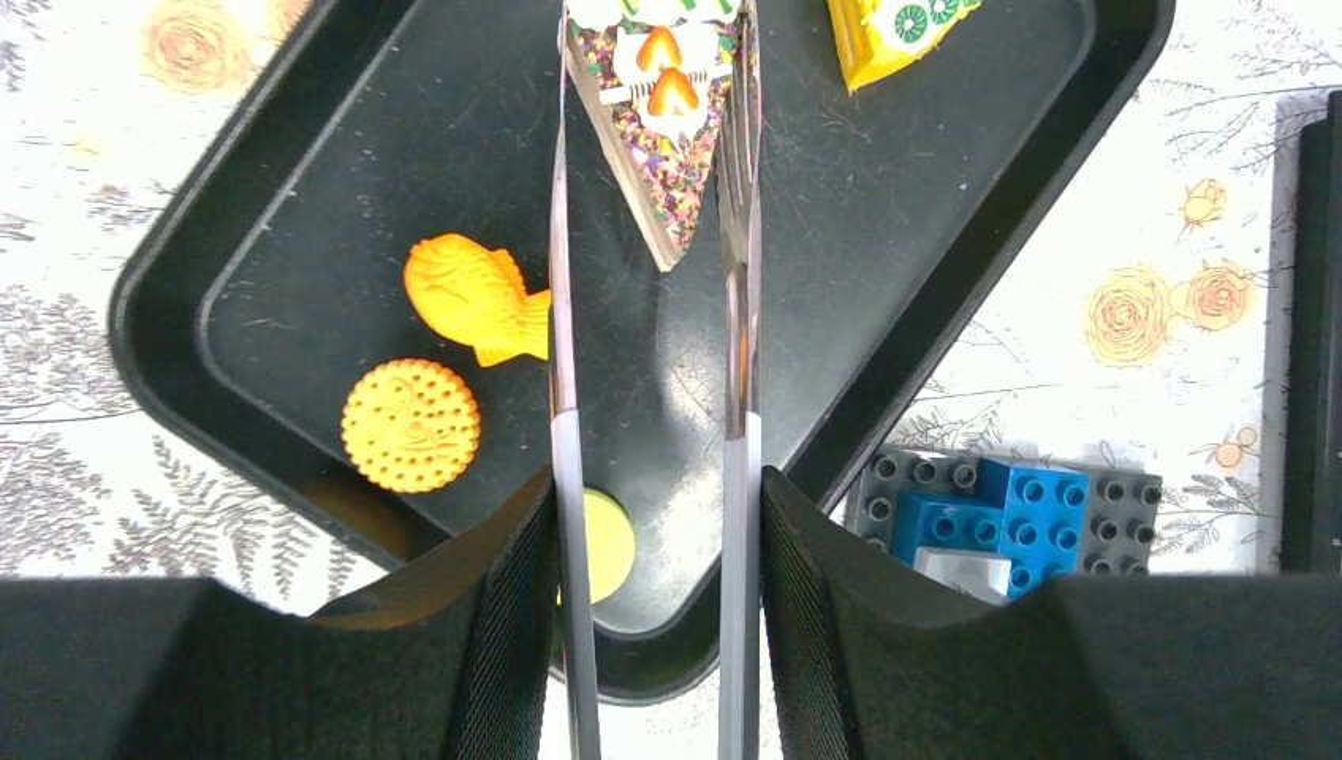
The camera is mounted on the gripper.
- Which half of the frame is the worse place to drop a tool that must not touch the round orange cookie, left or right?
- left
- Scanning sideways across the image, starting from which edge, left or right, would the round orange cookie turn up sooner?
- left
